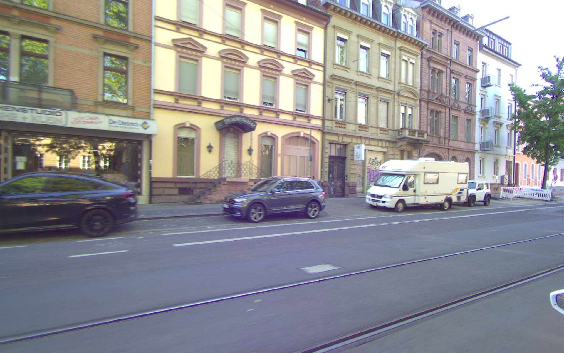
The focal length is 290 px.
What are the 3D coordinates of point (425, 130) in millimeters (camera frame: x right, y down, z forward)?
(12811, -4172, 26249)

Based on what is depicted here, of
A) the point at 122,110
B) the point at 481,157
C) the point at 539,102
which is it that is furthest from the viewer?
the point at 481,157

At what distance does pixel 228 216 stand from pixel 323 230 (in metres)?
4.37

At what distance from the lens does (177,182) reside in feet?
50.0

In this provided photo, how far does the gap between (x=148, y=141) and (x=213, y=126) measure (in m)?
3.45

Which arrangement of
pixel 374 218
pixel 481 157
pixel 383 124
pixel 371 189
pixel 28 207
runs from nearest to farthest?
1. pixel 28 207
2. pixel 374 218
3. pixel 371 189
4. pixel 383 124
5. pixel 481 157

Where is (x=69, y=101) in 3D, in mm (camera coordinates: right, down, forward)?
(-9066, -3144, 12232)

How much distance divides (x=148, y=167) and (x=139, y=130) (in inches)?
90.7

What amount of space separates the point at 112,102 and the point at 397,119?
2050 centimetres

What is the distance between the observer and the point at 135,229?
344 inches

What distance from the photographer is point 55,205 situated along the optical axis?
747cm

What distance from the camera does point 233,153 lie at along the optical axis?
1714 centimetres

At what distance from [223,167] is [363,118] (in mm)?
12046

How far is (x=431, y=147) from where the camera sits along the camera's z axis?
26913mm

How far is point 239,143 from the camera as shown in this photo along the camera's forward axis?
17.1 metres

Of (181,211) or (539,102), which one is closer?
(181,211)

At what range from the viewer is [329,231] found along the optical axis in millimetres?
8551

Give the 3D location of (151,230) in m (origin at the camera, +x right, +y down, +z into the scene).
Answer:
(-4.08, 1.52, 8.91)

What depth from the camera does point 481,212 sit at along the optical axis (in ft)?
47.5

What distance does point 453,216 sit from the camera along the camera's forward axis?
12.3 m

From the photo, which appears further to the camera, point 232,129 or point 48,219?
point 232,129

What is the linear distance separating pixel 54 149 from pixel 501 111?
4348 cm

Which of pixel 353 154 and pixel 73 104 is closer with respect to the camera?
pixel 73 104
